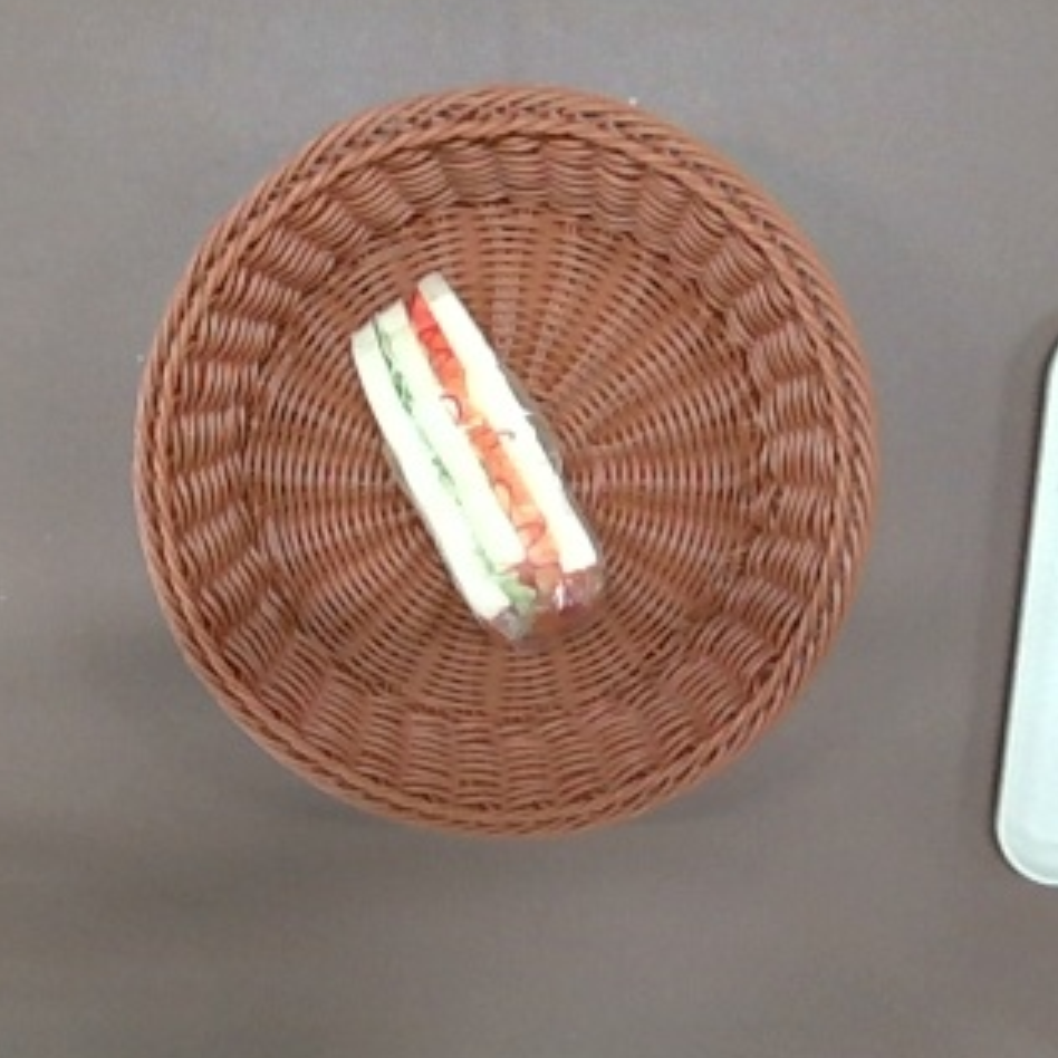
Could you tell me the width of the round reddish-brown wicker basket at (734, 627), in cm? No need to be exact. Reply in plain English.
The round reddish-brown wicker basket at (734, 627) is roughly 29 cm across.

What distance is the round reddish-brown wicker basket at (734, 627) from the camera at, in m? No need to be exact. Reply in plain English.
The camera is separated from the round reddish-brown wicker basket at (734, 627) by 0.56 m.

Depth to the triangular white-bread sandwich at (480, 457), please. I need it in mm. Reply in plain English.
From where the picture was taken, the triangular white-bread sandwich at (480, 457) is about 466 mm away.

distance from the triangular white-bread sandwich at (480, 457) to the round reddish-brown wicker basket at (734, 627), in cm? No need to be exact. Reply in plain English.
The triangular white-bread sandwich at (480, 457) and the round reddish-brown wicker basket at (734, 627) sit about 15 cm from each other.

